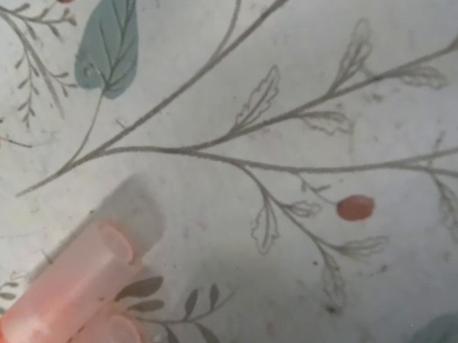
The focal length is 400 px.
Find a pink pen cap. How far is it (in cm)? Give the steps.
Position in the image: (96, 265)
Edges: (42, 272), (90, 319)
Apparent size = sqrt((90 - 42)^2 + (319 - 272)^2) = 67 px
True size ≈ 1.6 cm
Distance from the camera = focal length * true size / apparent size = 400 * 1.6 / 67 = 9.6 cm
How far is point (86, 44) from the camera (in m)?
0.10
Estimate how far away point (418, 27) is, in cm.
8.8
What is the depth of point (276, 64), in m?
0.09
